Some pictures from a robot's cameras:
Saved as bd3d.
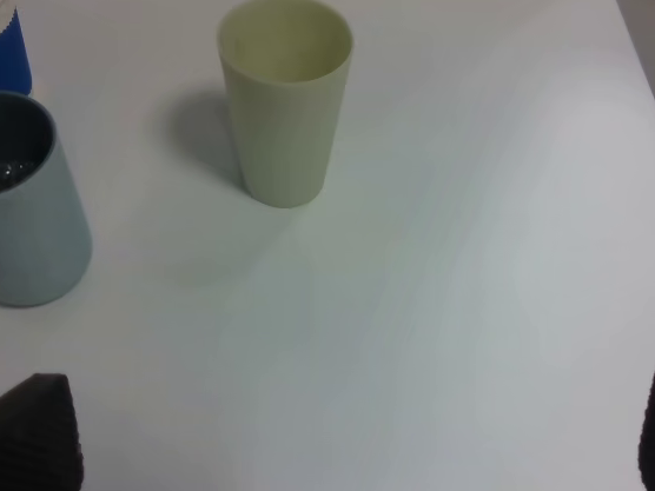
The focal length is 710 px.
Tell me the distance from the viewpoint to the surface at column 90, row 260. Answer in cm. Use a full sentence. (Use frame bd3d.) From where the picture was taken, the surface at column 90, row 260 is about 40.8 centimeters away.
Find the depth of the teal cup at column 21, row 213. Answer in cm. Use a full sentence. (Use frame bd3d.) Looking through the camera, the teal cup at column 21, row 213 is about 32.8 centimeters away.
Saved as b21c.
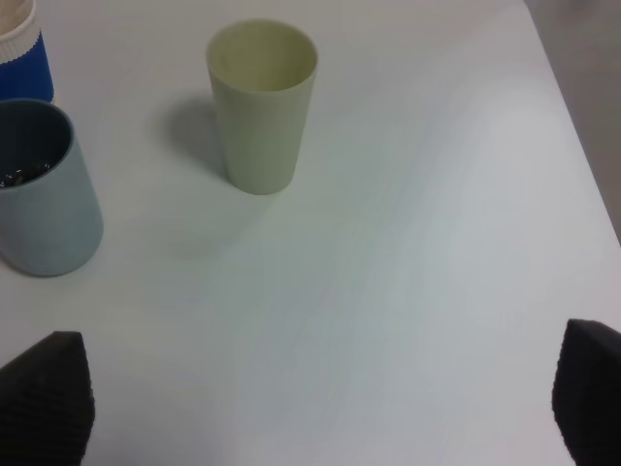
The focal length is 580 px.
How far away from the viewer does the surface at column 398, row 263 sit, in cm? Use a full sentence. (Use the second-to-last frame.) From the lens, the surface at column 398, row 263 is about 42.3 centimeters away.
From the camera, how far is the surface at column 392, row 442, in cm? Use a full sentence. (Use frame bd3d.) The camera sees the surface at column 392, row 442 at a depth of 35.4 centimeters.
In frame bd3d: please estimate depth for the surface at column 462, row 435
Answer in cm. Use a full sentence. The surface at column 462, row 435 appears at a camera distance of 35.8 centimeters.
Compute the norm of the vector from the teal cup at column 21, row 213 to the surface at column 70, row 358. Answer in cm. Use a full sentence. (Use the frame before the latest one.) The distance from the teal cup at column 21, row 213 to the surface at column 70, row 358 is 8.5 centimeters.
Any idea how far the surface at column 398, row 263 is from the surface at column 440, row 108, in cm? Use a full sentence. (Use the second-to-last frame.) The real-world distance between the surface at column 398, row 263 and the surface at column 440, row 108 is approximately 14.4 centimeters.
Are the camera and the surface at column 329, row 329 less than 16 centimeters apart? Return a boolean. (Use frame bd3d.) False
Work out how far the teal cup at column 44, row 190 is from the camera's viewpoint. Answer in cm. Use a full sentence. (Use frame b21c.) The camera's distance to the teal cup at column 44, row 190 comes out to 31.9 centimeters.
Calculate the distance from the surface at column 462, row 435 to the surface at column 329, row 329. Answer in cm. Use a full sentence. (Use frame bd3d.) The surface at column 462, row 435 and the surface at column 329, row 329 sit about 9.0 centimeters from each other.
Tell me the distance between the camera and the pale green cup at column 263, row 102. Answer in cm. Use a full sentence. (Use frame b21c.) From where the picture was taken, the pale green cup at column 263, row 102 is about 35.4 centimeters away.
